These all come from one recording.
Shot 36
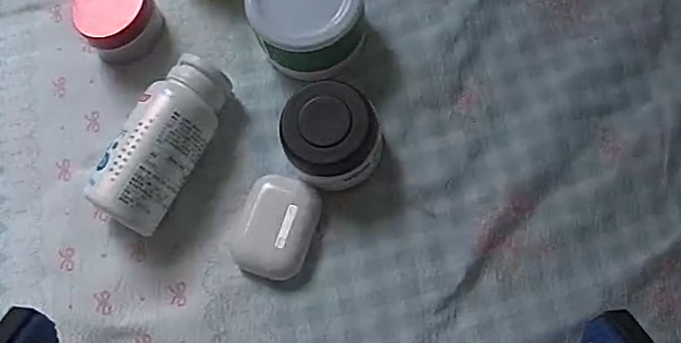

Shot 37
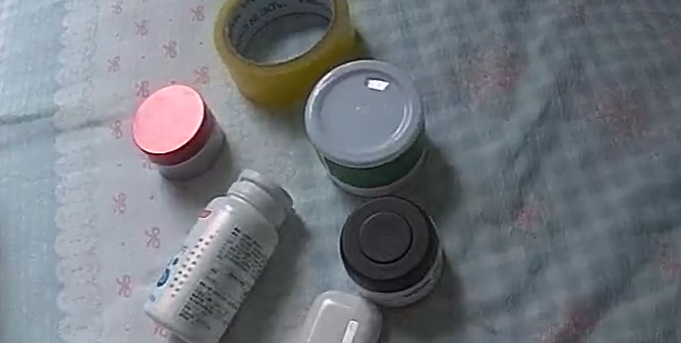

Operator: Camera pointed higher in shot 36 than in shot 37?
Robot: no
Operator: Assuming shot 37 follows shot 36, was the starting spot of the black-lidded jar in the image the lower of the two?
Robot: no
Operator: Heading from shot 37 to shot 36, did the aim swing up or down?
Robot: down
